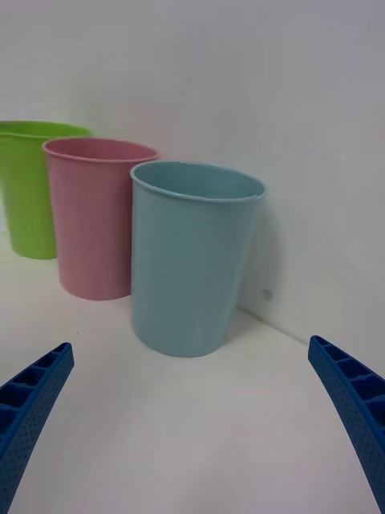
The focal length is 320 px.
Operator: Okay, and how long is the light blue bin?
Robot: About 26.3 centimeters
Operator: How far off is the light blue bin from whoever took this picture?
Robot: About 33.9 centimeters
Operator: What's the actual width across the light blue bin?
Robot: About 14.2 centimeters
